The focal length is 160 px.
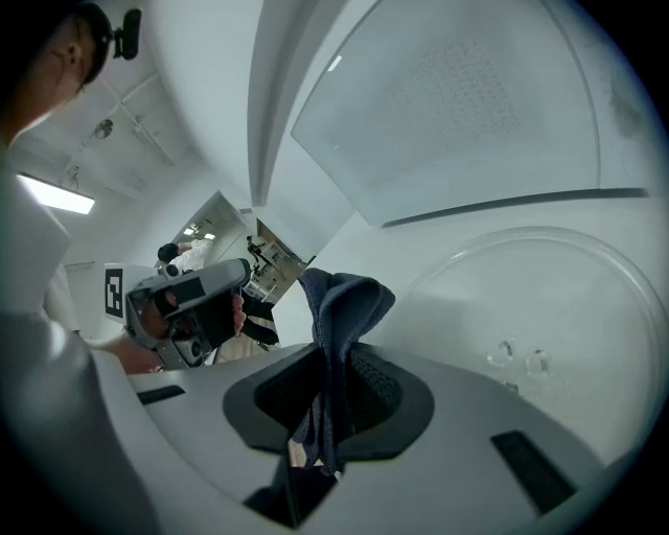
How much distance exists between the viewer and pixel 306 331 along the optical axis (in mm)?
269

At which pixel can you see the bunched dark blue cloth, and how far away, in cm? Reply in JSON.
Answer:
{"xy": [340, 304], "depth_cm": 10.0}

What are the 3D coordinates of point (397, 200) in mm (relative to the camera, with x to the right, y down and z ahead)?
(102, -103, 232)

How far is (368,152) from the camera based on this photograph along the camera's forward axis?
192 mm

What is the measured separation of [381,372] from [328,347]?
32 mm

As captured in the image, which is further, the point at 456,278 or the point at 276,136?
the point at 276,136

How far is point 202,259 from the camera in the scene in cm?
136.3

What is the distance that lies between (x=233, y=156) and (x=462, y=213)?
1.739 metres

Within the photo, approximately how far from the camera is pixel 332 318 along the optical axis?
96 millimetres

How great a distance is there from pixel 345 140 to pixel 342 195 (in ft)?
2.929

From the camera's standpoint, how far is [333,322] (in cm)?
9.5

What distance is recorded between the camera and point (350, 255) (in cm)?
35.0

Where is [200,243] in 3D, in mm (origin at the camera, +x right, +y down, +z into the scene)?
(-1408, -218, 1368)

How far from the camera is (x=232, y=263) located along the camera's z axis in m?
0.146

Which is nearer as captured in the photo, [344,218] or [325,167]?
[325,167]

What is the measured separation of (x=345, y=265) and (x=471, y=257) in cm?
23.5

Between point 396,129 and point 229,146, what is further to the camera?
point 229,146

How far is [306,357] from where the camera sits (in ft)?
0.258
